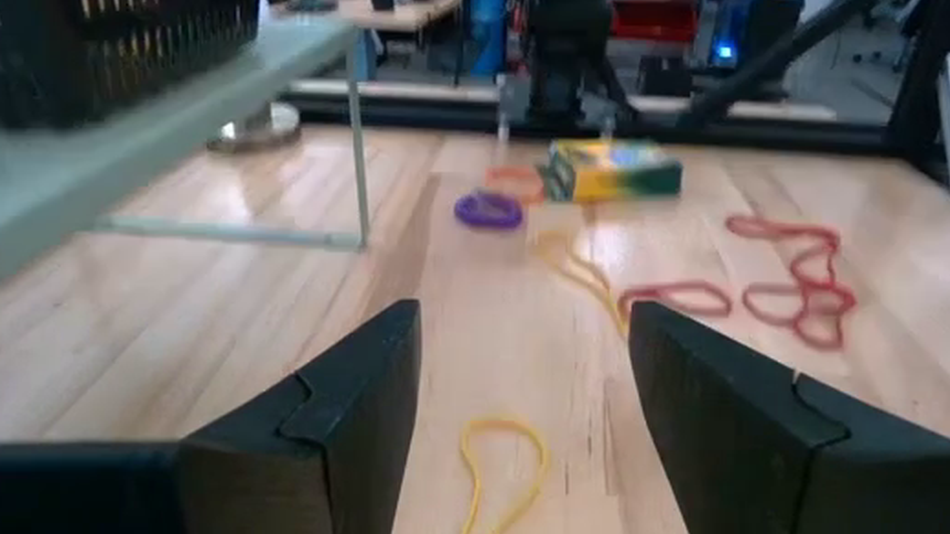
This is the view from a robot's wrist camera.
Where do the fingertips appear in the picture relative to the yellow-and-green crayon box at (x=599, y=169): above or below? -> below
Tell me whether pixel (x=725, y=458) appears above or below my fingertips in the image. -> below
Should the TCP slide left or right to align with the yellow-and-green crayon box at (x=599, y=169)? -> right
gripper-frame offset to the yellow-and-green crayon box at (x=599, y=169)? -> right: 3.6 inches, then down: 2.6 inches, then forward: 15.1 inches
